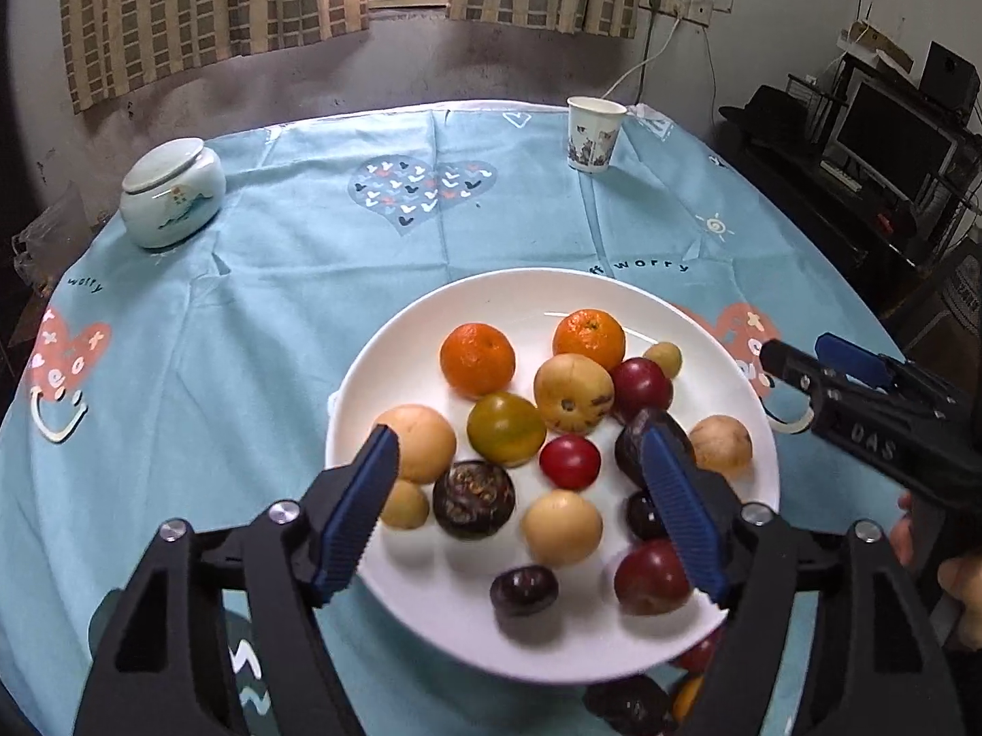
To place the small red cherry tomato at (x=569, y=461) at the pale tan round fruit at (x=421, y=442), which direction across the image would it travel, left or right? left
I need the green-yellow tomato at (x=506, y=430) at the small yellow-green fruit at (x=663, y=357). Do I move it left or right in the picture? right
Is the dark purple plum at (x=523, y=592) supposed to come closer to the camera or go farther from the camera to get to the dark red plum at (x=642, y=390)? farther
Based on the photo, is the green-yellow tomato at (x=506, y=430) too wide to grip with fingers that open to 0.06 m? no
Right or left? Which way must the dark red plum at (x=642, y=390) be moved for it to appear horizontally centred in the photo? left
